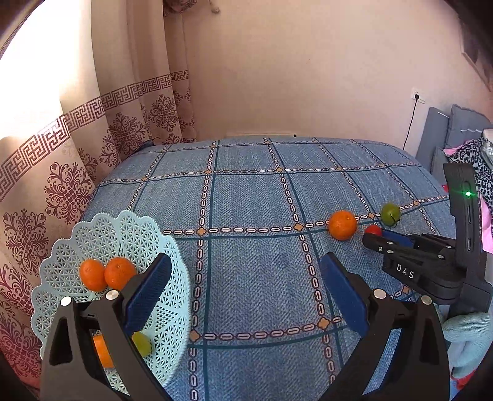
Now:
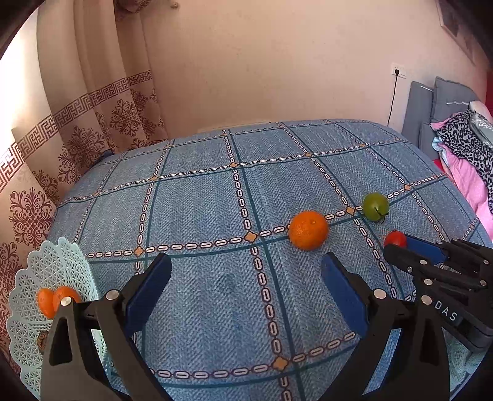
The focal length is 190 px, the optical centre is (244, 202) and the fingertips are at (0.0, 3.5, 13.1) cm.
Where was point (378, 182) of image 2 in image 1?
[393, 196]
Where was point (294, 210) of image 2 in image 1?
[330, 210]
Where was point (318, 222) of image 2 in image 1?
[351, 219]
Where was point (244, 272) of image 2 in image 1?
[295, 252]
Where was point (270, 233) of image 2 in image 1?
[313, 226]
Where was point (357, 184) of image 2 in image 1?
[377, 197]
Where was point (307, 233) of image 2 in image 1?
[343, 226]
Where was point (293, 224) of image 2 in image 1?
[332, 219]
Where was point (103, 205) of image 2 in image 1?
[157, 189]
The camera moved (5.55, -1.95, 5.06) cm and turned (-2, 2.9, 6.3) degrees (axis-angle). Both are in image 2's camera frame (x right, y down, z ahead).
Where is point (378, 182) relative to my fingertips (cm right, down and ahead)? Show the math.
In image 1: (393, 196)
Lens distortion: too large to triangulate
Estimated depth ≈ 22.9 cm
Right of the camera ≈ 19.9 cm
Down from the camera ≈ -2.9 cm
From the fingertips = (right, down, depth) − fingertips = (19.9, -2.9, 22.9) − (0.0, 3.5, 13.1) = (19.9, -6.4, 9.8) cm
Between the fingers? no
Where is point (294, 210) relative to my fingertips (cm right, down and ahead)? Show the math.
In image 1: (330, 210)
Lens distortion: too large to triangulate
Estimated depth ≈ 21.4 cm
Right of the camera ≈ 5.8 cm
Down from the camera ≈ 0.9 cm
From the fingertips = (right, down, depth) − fingertips = (5.8, 0.9, 21.4) − (0.0, 3.5, 13.1) = (5.8, -2.6, 8.3) cm
Between the fingers? no
